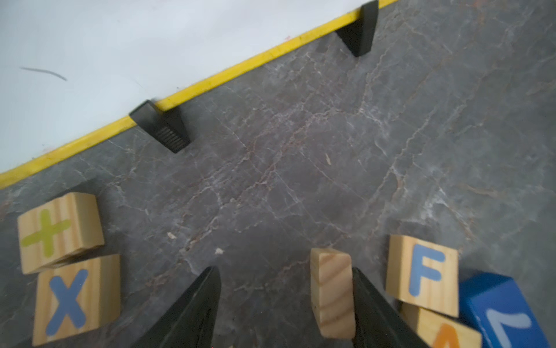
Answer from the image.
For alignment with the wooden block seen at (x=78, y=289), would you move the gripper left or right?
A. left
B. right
A
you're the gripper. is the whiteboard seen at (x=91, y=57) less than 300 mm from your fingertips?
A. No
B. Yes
B
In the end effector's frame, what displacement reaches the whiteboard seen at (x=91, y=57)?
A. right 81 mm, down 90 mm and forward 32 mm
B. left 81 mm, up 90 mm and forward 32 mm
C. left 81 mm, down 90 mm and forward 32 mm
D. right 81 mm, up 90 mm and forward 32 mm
B
